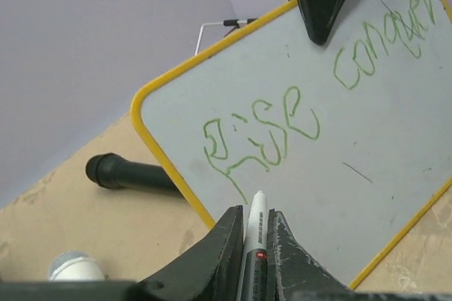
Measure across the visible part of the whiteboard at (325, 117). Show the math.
Actual size ~ 21.0 cm
Edges: (265, 16), (398, 240)
Size in the image = sqrt((398 - 265)**2 + (240 - 16)**2) = 261 px
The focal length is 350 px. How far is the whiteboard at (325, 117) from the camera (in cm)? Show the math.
Depth = focal length * actual size / size in the image = 350 * 21.0 / 261 = 28.2 cm
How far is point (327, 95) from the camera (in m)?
0.276
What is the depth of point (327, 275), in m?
0.086
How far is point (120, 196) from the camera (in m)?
0.475
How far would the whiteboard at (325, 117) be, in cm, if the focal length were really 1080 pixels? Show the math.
Depth = focal length * actual size / size in the image = 1080 * 21.0 / 261 = 86.9 cm
